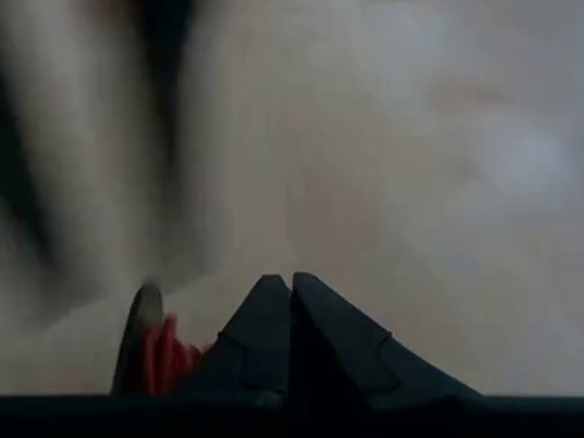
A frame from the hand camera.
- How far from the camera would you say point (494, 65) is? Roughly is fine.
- roughly 11 in
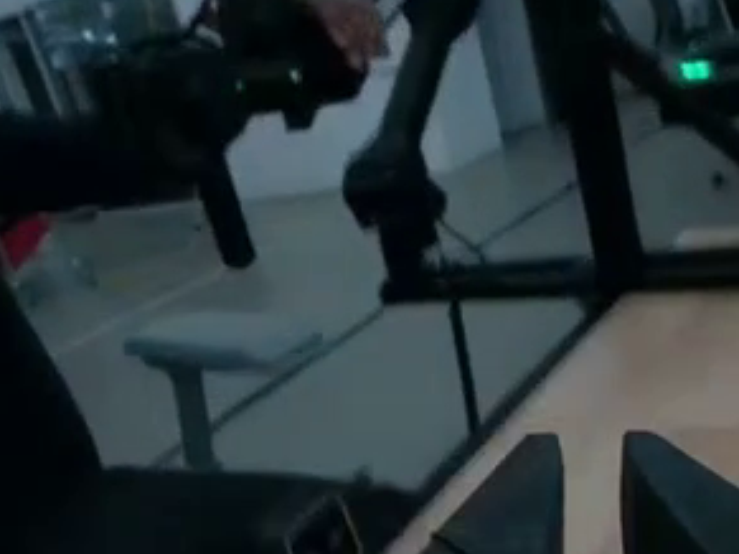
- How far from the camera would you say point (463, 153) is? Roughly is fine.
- roughly 217 in
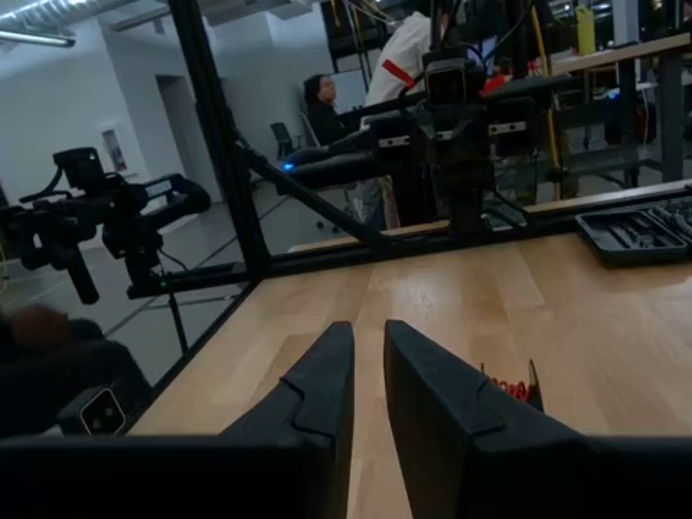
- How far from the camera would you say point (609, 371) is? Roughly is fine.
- roughly 15 in
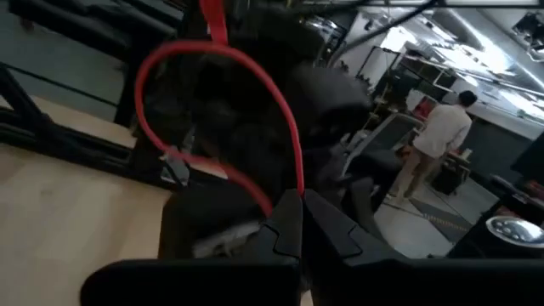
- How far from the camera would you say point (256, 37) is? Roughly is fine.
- roughly 8 in
